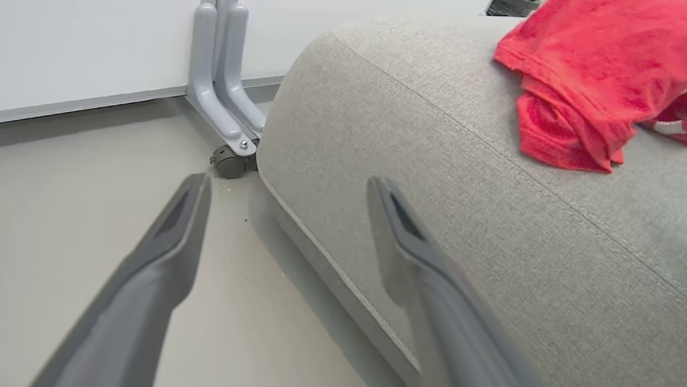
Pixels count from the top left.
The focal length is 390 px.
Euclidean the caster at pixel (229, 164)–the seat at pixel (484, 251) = 45.3 cm
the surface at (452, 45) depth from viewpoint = 43.5 cm
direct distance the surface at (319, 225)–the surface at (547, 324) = 23.9 cm
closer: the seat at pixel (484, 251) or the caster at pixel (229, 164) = The seat
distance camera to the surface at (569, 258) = 31.0 cm
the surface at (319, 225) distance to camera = 46.7 cm
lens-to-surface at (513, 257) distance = 32.6 cm
